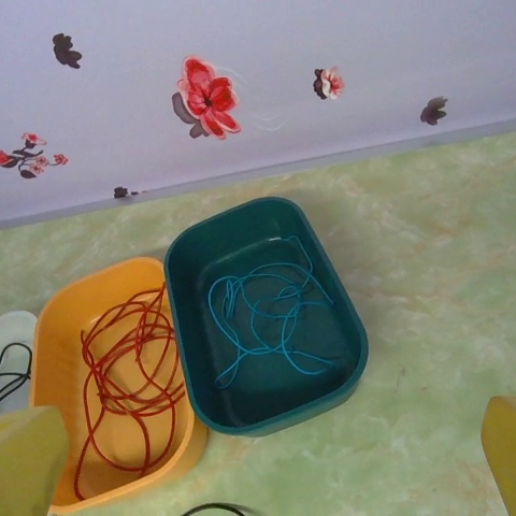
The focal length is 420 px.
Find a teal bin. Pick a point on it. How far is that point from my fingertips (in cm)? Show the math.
Where the fingertips would meet: at (273, 422), depth ~ 9.3 cm
Teal bin: at (268, 397), depth ~ 41.0 cm
Forward = object depth - fingertip depth = 41.0 - 9.3 = 31.7 cm
Right of the fingertips ~ 0.1 cm
Down from the fingertips ~ 9.9 cm
Distance = sqrt(forward**2 + right**2 + down**2) = sqrt(31.7**2 + 0.1**2 + 9.9**2) = 33.2 cm
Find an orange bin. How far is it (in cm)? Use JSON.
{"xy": [72, 312], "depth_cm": 49.8}
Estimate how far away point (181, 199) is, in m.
0.620
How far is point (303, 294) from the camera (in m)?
0.462
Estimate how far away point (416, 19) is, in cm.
45.3
